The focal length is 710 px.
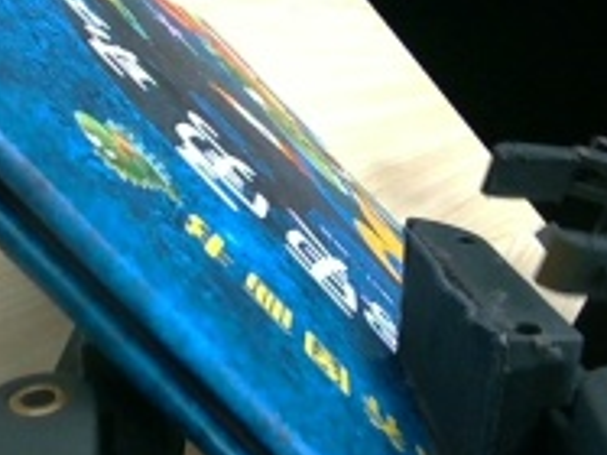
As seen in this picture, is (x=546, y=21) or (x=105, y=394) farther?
(x=546, y=21)

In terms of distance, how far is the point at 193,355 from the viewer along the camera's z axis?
0.064 metres

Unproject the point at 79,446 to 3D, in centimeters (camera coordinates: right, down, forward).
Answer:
(-2.0, 2.0, 6.2)

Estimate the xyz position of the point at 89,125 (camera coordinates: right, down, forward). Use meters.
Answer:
(-0.025, -0.012, 0.081)

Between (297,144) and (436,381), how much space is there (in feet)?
0.482

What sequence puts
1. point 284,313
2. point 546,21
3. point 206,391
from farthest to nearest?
point 546,21 → point 284,313 → point 206,391

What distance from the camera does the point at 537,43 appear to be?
1223 mm

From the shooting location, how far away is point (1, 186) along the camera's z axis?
6.3cm

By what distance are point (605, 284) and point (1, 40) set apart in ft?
0.789

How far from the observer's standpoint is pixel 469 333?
8.1cm

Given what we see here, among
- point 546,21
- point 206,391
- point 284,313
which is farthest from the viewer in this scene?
point 546,21

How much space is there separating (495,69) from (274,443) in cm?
128.0

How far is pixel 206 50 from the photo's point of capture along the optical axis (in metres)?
0.231

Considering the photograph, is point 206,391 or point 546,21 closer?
point 206,391

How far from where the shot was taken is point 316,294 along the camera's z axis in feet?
0.347

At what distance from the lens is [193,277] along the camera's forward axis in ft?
0.240

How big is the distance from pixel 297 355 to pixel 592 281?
0.214m

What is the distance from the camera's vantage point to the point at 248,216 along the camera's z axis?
4.48 inches

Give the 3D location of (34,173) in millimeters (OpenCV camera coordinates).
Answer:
(-25, -5, 62)

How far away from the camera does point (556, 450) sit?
0.076m

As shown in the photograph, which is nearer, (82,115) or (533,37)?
(82,115)

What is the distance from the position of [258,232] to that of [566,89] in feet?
4.025
